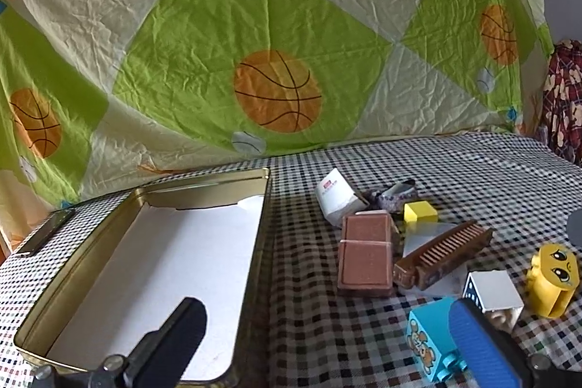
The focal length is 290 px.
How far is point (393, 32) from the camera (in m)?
0.475
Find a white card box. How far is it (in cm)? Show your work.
Pixel: (337, 195)
Opposite edges: (322, 211), (351, 187)
Size in pixels = √((351 − 322)² + (211 − 187)²) = 38 px
Actual size ≈ 4.0 cm
Distance from the camera = focal length × actual size / size in pixels = 290 × 4.0 / 38 = 30.5 cm
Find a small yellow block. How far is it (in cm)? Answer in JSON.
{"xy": [421, 212], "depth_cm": 27.4}
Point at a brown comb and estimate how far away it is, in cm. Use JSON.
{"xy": [445, 253], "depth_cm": 19.9}
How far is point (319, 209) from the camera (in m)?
0.354
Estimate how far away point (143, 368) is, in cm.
6.1
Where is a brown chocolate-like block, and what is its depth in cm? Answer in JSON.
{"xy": [366, 258], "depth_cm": 22.6}
